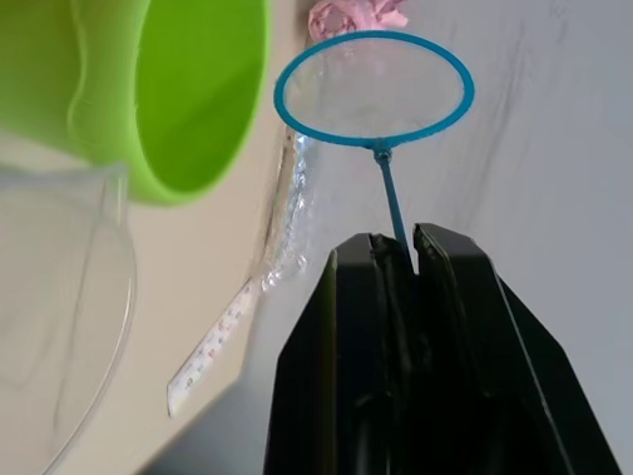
Estimate the camera's range to the point at [552, 67]. No need to be exact.

59 centimetres

Estimate the camera's range to the point at [428, 52]. No need to be exact.

20 centimetres

Estimate the camera's range to the point at [74, 57]. No need to be exact.

16 centimetres

Estimate the camera's range to the point at [352, 95]. No need to be exact.

19 centimetres

Estimate the camera's range to the point at [485, 198]. No need to be exact.

63 centimetres

